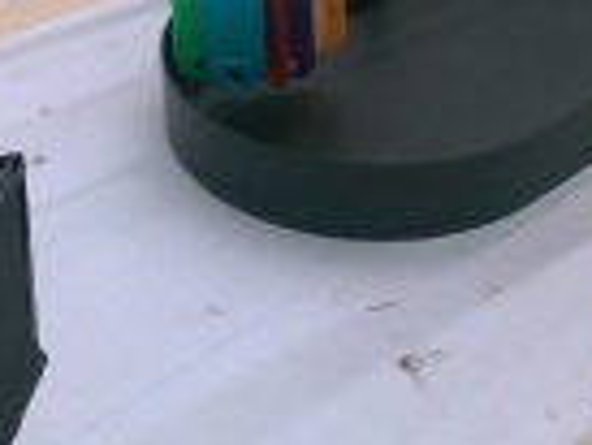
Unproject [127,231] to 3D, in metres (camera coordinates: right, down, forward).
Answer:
(-0.055, 0.003, 0.301)

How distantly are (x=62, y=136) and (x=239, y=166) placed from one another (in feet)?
0.276

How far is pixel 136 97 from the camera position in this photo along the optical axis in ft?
1.196

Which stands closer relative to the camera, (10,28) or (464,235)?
(464,235)

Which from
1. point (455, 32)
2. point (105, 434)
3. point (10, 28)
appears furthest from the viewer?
point (10, 28)

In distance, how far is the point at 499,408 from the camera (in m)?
0.246

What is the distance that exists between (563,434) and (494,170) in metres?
0.086

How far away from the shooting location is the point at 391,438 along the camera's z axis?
23.9 centimetres

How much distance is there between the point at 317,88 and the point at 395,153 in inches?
1.98

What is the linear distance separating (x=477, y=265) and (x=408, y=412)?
6.3 centimetres

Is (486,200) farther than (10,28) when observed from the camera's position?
No

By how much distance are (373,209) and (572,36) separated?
0.163 metres

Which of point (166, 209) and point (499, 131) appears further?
point (499, 131)

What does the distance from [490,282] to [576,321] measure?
2.7 centimetres

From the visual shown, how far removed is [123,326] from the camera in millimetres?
268

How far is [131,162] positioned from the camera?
1.085 feet

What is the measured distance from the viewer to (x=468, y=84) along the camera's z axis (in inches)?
14.63

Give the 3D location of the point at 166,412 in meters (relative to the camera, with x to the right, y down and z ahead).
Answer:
(-0.034, 0.049, 0.244)

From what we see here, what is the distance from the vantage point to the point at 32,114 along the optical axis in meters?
0.356

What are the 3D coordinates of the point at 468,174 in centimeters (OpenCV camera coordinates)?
(5.2, -1.5, 28.8)

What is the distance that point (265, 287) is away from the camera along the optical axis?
281mm

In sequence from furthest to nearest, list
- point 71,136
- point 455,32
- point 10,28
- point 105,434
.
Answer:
point 10,28
point 455,32
point 71,136
point 105,434

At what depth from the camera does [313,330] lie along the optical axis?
0.878 ft
